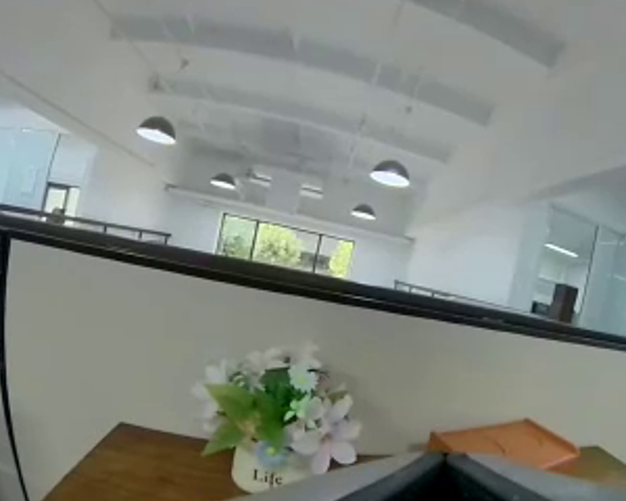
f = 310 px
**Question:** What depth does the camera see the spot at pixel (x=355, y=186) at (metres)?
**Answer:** 5.731 m

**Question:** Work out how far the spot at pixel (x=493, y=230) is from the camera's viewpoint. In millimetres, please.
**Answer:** 3326 mm

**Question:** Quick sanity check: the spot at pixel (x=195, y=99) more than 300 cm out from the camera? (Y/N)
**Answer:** Y

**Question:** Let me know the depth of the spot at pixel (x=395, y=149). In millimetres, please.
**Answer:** 4707 mm

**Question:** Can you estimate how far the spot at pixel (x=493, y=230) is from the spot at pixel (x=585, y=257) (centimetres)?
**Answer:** 130.6 cm

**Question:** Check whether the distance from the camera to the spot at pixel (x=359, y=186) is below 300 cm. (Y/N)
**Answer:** N

